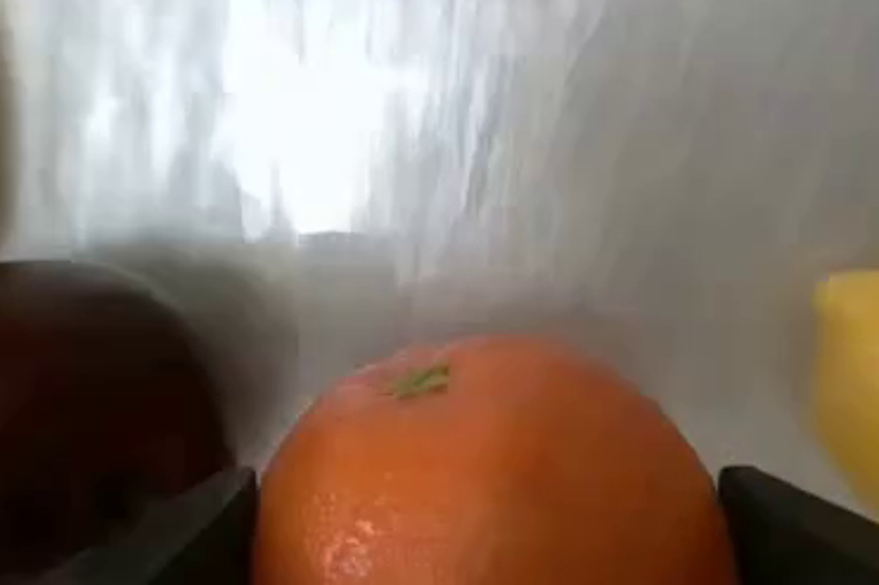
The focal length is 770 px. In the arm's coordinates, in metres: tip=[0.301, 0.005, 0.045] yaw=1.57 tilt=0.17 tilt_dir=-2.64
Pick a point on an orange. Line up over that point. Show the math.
Orange: at (482, 560)
Where the gripper would land: (490, 509)
Gap right in the picture ≈ -0.001 m
Gap up in the picture ≈ 0.006 m, after correcting for the viewing angle (in raw pixels, the point is below the landing spot)
Picture right, in the arm's axes = (cos(yaw), sin(yaw)) = (cos(1.57), sin(1.57)) = (0.001, 1.000)
Picture up, in the arm's axes = (-sin(yaw), cos(yaw)) = (-1.000, 0.001)
Move = gap right × picture right + gap up × picture up = -0.001 × (0.001, 1.000) + 0.006 × (-1.000, 0.001) = (-0.006, -0.001) m
New position = tip + move = (0.301, 0.005) + (-0.006, -0.001) = (0.295, 0.004) m
Distance to move = √((-0.006)² + (-0.001)²) = 0.006 m
Lined up before the move (within 0.02 m)? 0.006 < 0.02, so yes
